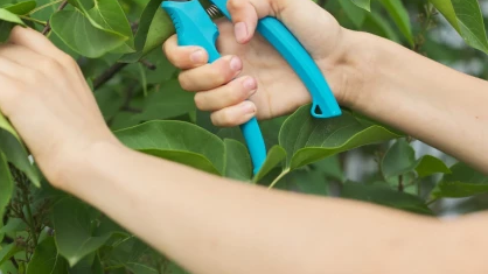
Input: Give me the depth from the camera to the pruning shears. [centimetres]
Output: That's 91 centimeters.
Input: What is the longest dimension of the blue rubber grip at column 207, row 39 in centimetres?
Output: I'd guess 13 centimeters.
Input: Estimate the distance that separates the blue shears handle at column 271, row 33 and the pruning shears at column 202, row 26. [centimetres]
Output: About 6 centimeters, straight-line.
